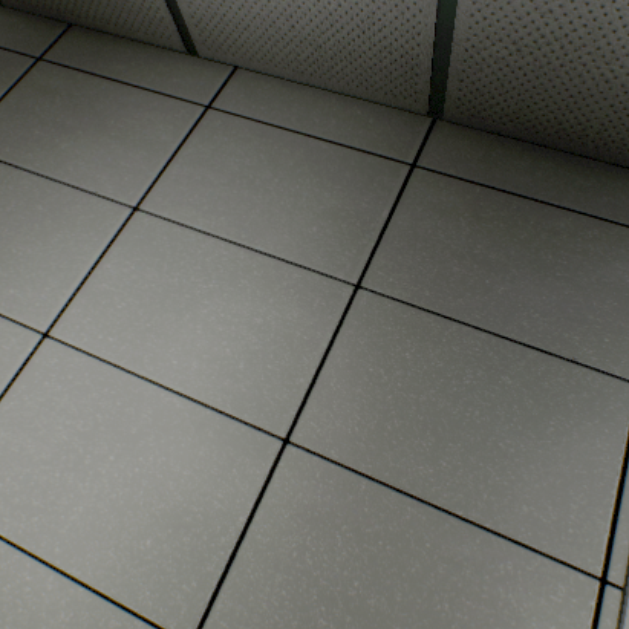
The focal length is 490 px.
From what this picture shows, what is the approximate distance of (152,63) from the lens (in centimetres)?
198

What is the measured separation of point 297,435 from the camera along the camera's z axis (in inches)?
52.2

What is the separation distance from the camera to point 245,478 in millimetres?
1306

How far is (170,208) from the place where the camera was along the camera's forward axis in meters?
1.68

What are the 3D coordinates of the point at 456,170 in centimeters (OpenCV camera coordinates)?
(48, -48, 158)

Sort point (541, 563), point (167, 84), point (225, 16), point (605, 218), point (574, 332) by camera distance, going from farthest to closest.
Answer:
point (167, 84), point (225, 16), point (605, 218), point (574, 332), point (541, 563)

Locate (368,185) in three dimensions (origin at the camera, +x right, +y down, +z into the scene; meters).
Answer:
(0.18, -0.43, 1.61)

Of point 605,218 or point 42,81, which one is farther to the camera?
point 42,81

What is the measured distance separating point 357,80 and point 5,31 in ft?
5.29

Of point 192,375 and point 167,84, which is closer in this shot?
point 192,375

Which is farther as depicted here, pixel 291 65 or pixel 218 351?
pixel 291 65

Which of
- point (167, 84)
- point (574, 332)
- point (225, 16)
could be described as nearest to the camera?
point (574, 332)

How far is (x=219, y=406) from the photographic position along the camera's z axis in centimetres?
139

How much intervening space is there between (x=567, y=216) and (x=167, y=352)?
1.28 meters

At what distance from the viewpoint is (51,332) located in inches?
61.4

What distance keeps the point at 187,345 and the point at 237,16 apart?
1128mm

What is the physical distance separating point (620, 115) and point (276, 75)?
119cm

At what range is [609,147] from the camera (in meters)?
1.43

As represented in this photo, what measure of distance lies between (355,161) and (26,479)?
1.34 meters

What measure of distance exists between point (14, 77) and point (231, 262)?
1.33 m

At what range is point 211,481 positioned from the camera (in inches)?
51.8

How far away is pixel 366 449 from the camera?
4.22ft

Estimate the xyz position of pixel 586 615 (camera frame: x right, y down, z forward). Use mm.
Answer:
(610, 670, 1075)
